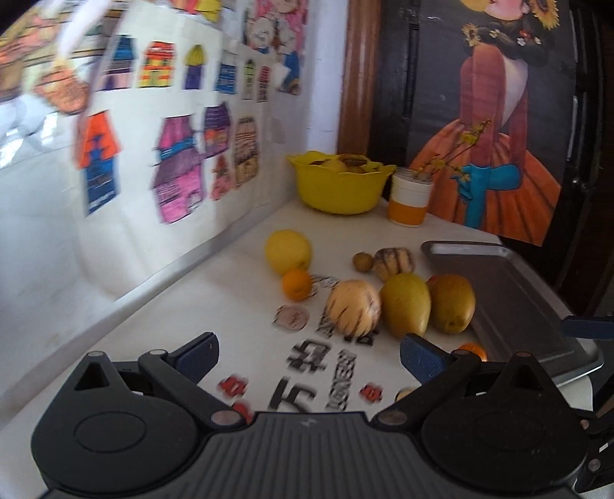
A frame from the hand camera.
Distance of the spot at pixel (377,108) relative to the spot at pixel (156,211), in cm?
73.7
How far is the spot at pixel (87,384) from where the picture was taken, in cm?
6.5
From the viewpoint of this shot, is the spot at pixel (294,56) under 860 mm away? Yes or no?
Yes.
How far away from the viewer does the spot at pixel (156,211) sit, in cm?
24.4
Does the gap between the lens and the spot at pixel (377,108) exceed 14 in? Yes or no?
Yes.
